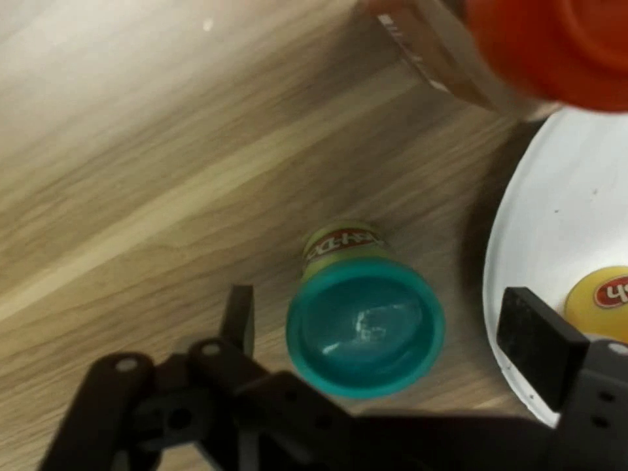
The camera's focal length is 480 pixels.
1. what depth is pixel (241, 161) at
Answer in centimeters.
Close to 18.5cm.
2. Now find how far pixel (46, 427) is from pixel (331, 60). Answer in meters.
Around 0.220m, point to point.
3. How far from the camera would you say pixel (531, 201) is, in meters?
0.179m or so.
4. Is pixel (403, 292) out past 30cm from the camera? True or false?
False
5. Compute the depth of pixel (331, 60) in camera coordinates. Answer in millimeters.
The depth is 172mm.
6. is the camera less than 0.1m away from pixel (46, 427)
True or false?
False
